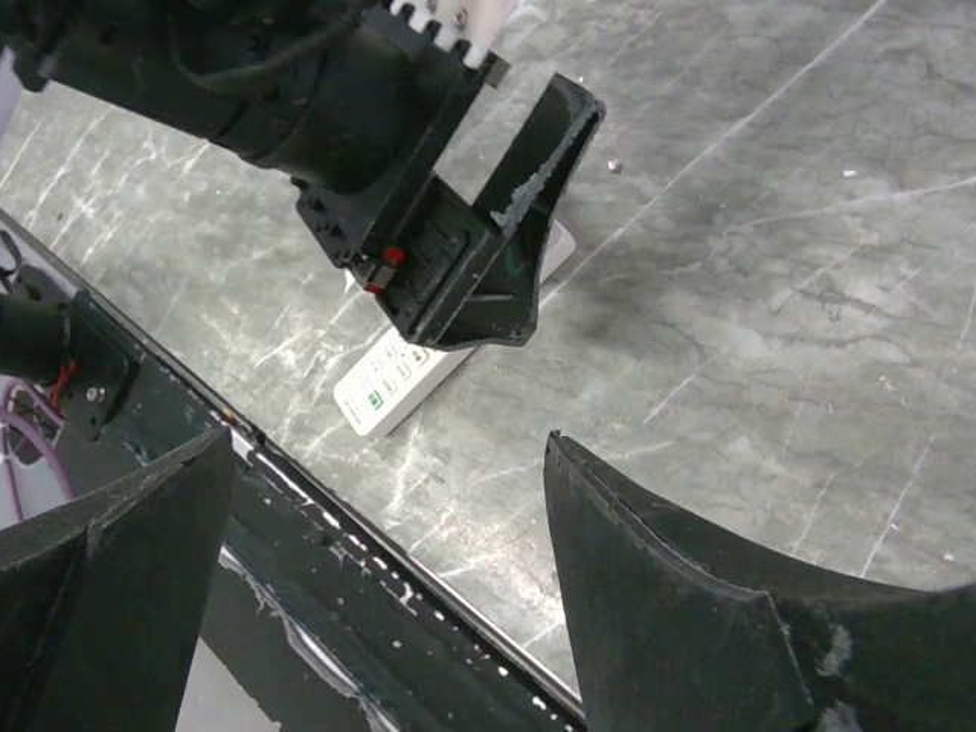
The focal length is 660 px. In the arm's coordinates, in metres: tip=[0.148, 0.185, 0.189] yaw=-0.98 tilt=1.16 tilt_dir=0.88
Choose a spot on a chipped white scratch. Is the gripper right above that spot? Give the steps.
Chipped white scratch: at (819, 60)
Spot straight below the gripper: (615, 473)
Error right in the picture ≈ 0.098 m
Error up in the picture ≈ 0.174 m
Picture right, in the arm's axes = (cos(yaw), sin(yaw)) = (cos(-0.98), sin(-0.98)) = (0.557, -0.830)
Picture up, in the arm's axes = (-sin(yaw), cos(yaw)) = (0.830, 0.557)
Move = error right × picture right + error up × picture up = 0.098 × (0.557, -0.830) + 0.174 × (0.830, 0.557) = (0.199, 0.016) m
Goal = tip + move = (0.148, 0.185) + (0.199, 0.016) = (0.347, 0.201) m
Distance to move = √(0.199² + 0.016²) = 0.200 m
Lined up (within 0.02 m)? 0.200 ≥ 0.02, so no
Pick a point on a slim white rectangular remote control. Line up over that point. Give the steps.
Slim white rectangular remote control: at (401, 369)
Spot straight below the gripper: (615, 473)
Error right in the picture ≈ -0.102 m
Error up in the picture ≈ 0.055 m
Picture right, in the arm's axes = (cos(yaw), sin(yaw)) = (cos(-0.98), sin(-0.98)) = (0.557, -0.830)
Picture up, in the arm's axes = (-sin(yaw), cos(yaw)) = (0.830, 0.557)
Move = error right × picture right + error up × picture up = -0.102 × (0.557, -0.830) + 0.055 × (0.830, 0.557) = (-0.011, 0.115) m
Goal = tip + move = (0.148, 0.185) + (-0.011, 0.115) = (0.137, 0.300) m
Distance to move = √((-0.011)² + 0.115²) = 0.116 m
Lined up before moving (within 0.02 m)? 0.116 ≥ 0.02, so no
